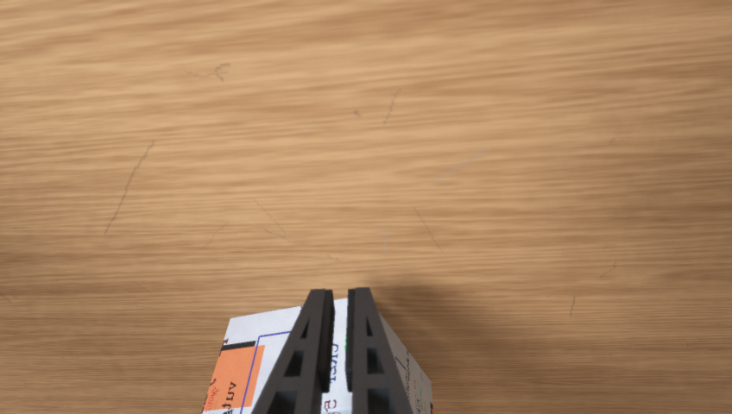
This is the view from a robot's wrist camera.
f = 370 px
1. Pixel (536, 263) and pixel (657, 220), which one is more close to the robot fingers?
pixel (536, 263)
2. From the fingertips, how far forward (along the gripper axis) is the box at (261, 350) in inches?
0.5in
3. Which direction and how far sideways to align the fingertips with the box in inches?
left by 1.3in
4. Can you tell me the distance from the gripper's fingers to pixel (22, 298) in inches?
5.8in
